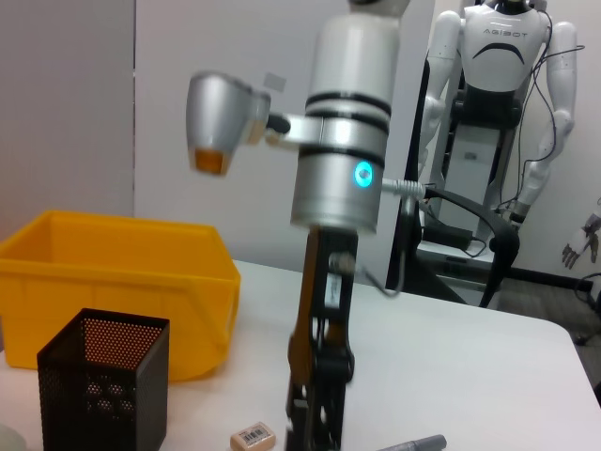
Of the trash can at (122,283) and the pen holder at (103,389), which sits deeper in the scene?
trash can
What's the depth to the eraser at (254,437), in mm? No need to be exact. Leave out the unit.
474
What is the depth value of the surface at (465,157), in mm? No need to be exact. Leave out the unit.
2419
